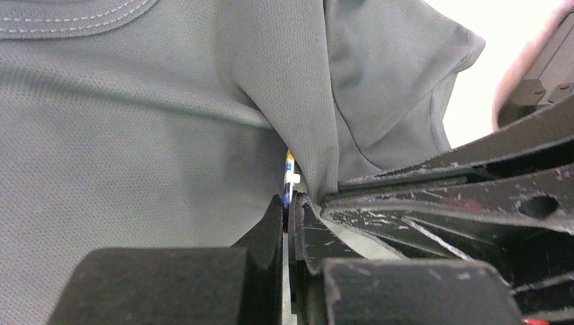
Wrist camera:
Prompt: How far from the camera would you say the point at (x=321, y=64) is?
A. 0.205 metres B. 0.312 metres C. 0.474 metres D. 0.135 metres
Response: D

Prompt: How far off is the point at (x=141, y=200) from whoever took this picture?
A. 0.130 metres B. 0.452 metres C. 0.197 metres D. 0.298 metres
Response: A

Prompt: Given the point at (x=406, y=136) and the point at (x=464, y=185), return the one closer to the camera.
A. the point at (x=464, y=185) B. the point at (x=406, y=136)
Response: A

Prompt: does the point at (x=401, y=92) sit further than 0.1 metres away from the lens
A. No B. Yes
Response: B

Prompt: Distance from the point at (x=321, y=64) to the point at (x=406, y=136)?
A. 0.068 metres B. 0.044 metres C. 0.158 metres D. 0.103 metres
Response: D

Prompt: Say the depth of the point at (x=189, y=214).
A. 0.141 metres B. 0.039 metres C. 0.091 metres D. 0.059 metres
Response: A

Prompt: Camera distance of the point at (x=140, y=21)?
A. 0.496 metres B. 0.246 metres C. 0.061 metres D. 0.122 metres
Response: D

